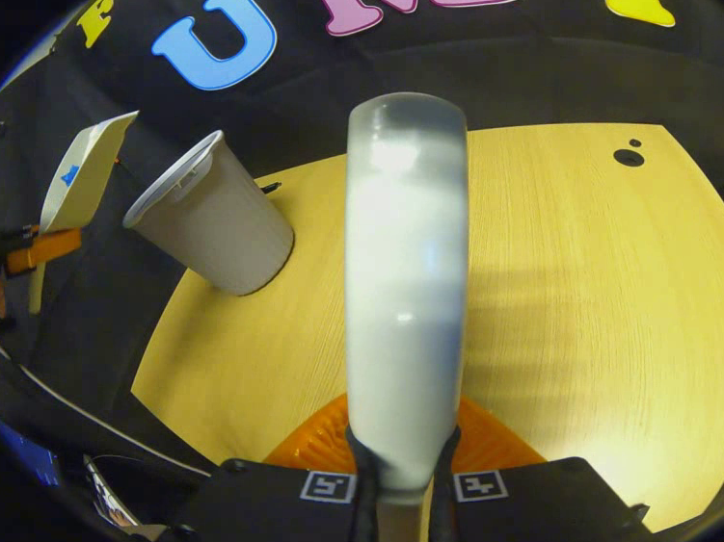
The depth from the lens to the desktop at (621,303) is 23.4cm.
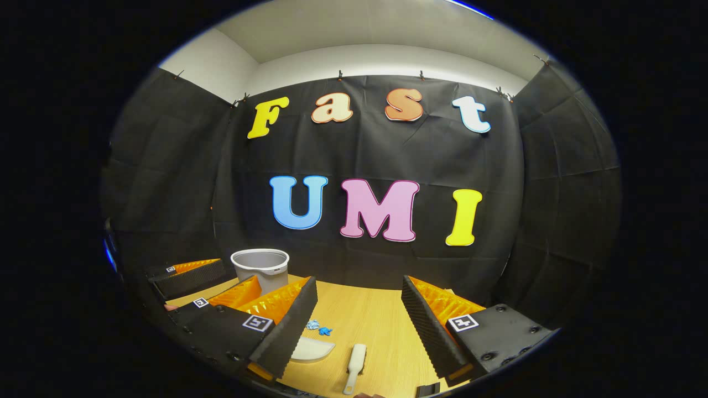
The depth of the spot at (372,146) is 84.0cm.
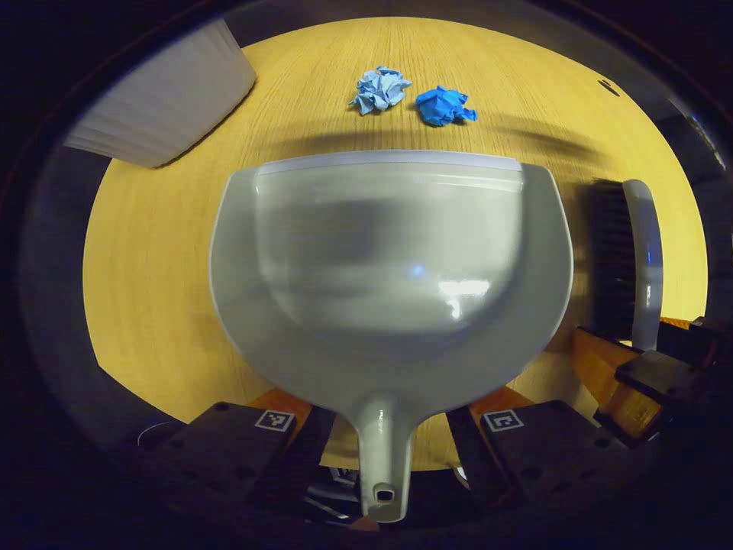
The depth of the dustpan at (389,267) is 15.1cm.
